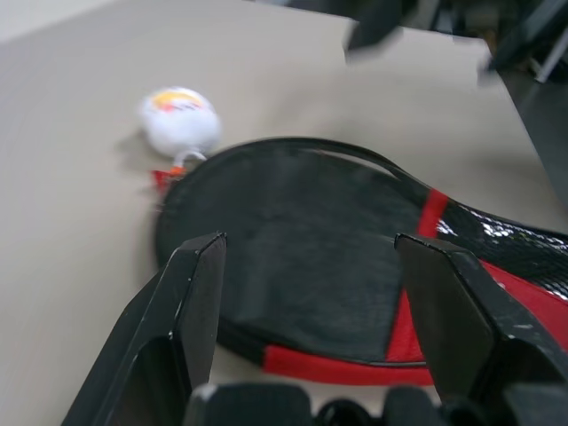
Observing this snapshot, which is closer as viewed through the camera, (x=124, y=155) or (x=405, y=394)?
(x=405, y=394)

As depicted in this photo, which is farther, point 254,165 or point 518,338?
point 254,165

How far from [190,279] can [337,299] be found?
0.131 meters

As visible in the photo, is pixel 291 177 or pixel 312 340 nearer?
pixel 312 340

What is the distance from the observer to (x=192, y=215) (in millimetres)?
223

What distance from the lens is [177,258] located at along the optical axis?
7.6cm

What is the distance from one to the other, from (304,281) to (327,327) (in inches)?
1.21

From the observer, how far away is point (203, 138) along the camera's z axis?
290 millimetres

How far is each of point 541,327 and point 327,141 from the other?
245mm

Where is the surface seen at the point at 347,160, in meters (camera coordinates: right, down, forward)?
(0.054, -0.045, 0.277)

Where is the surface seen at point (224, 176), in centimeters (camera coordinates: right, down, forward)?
(-4.0, -2.8, 24.8)

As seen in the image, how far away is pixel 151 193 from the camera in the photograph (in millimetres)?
261

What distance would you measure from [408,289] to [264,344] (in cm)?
8.9

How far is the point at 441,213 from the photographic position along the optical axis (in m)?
0.238

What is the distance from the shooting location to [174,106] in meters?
0.283

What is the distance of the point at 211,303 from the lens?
8.4 cm

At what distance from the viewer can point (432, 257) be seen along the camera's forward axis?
0.083m

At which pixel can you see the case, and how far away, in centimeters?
[301, 256], 20.8 centimeters
